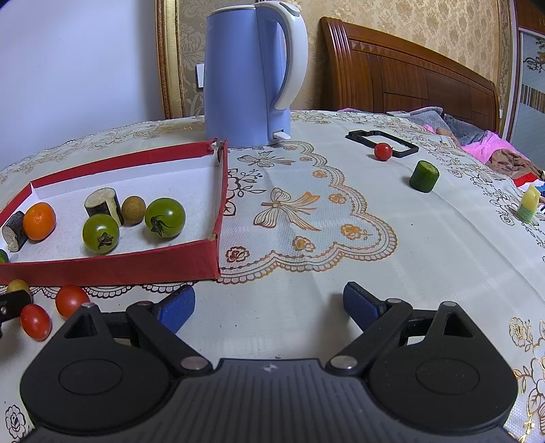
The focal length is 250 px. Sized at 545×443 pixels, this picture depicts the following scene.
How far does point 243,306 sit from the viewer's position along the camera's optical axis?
5.89 inches

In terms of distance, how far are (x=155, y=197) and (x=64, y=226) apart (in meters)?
0.116

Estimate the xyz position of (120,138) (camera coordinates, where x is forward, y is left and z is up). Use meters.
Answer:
(0.475, 0.335, 0.200)

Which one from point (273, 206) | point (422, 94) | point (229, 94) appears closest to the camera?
point (273, 206)

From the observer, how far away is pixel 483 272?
0.159m

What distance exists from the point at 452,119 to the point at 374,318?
59.73 inches

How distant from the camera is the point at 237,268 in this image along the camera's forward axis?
176mm

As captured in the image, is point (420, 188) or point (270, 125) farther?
point (270, 125)

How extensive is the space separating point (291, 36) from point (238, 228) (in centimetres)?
24.5

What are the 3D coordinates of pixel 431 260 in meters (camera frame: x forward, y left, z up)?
(0.176, -0.131, -0.027)

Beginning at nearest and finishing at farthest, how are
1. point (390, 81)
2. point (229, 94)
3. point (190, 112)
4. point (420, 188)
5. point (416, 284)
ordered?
1. point (416, 284)
2. point (420, 188)
3. point (229, 94)
4. point (190, 112)
5. point (390, 81)

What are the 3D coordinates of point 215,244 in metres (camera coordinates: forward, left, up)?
(0.152, 0.033, -0.010)

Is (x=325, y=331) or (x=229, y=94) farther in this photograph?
(x=229, y=94)

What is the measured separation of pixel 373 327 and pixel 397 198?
219 mm

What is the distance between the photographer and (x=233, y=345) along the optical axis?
0.421 ft

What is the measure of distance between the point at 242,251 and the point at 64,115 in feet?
3.296

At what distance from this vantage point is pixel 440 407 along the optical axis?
0.034 meters

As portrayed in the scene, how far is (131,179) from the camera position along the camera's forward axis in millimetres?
287

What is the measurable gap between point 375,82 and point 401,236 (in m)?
0.985

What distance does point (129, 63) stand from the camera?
67.5 centimetres

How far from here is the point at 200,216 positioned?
0.224 m

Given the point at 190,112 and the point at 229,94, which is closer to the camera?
the point at 229,94

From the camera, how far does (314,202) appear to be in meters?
0.245
